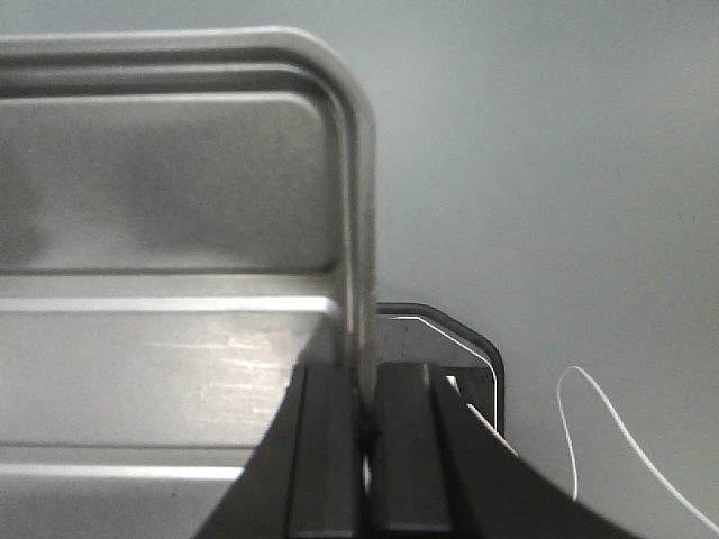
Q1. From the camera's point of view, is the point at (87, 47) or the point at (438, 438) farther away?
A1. the point at (87, 47)

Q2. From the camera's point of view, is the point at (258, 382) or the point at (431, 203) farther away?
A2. the point at (431, 203)

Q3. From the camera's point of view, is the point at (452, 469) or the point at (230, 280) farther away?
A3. the point at (230, 280)

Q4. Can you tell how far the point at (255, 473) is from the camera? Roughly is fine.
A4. 3 in

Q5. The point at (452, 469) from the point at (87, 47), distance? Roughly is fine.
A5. 4 in

